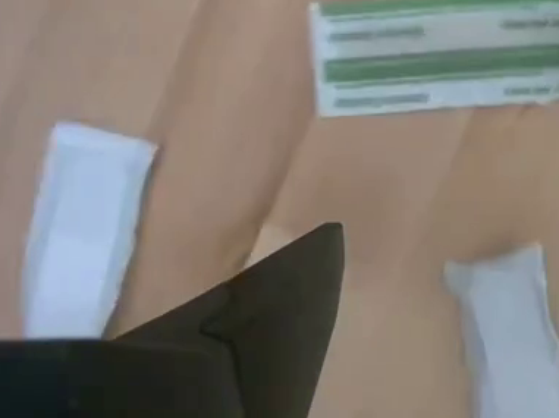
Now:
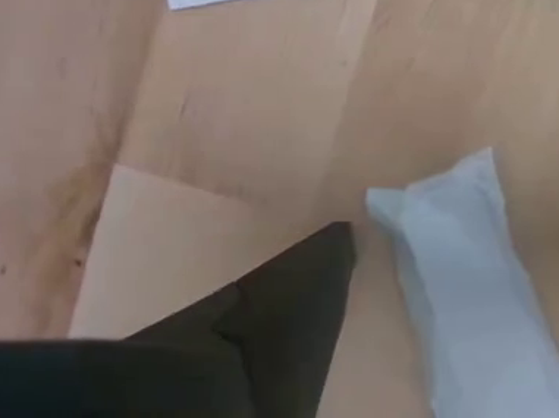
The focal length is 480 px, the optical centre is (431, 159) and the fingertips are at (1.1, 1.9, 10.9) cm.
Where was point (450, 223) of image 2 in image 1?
[505, 299]
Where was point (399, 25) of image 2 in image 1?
[481, 144]
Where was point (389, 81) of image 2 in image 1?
[469, 181]
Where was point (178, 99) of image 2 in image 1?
[316, 179]
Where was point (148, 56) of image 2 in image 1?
[299, 147]
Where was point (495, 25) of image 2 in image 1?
[551, 151]
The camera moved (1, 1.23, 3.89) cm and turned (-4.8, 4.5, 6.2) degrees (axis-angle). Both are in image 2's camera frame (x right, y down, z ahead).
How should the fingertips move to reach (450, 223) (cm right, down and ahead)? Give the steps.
In image 1: (505, 299)
Lens distortion: small
Corrected for the turn = (505, 299) rotated by (4.8, -4.5, -6.2) degrees = (478, 249)
Disparity in x = 478 - 450 = 28 px
Pixels from centre = 478 - 431 = 47 px
Depth = (focal length * move right - pixels from centre * move ahead) / disparity = (480 * 1 - 47 * 3.89) / 28 = (480 - 182.83) / 28 = 297.17 / 28 = 10.6 cm
Right of the camera = (x - centre x) * depth / focal length = (450 - 431) * 10.6 / 480 = 0.4 cm
Down from the camera = (y - centre y) * depth / focal length = (223 - 159) * 10.6 / 480 = 1.4 cm
From the fingertips = (right, down, depth) - fingertips = (0.4, 1.4, 10.6) - (1.1, 1.9, 10.9) = (-0.7, -0.5, -0.3) cm
Between the fingers? yes
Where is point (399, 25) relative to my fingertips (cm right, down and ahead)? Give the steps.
In image 1: (481, 144)
Lens distortion: small
Corrected for the turn = (481, 144) rotated by (4.8, -4.5, -6.2) degrees = (439, 100)
Disparity in y = 100 - 25 = 75 px
Pixels from centre = 100 - 159 = -59 px
Depth = (focal length * move down - pixels from centre * move ahead) / disparity = (480 * 1.23 - (-59) * 3.89) / 75 = (590.4 - (-229.51)) / 75 = 819.91 / 75 = 10.9 cm
Right of the camera = (x - centre x) * depth / focal length = (399 - 431) * 10.9 / 480 = -0.7 cm
Down from the camera = (y - centre y) * depth / focal length = (25 - 159) * 10.9 / 480 = -3.0 cm
From the fingertips = (right, down, depth) - fingertips = (-0.7, -3.0, 10.9) - (1.1, 1.9, 10.9) = (-1.8, -4.9, 0.0) cm
Between the fingers? no
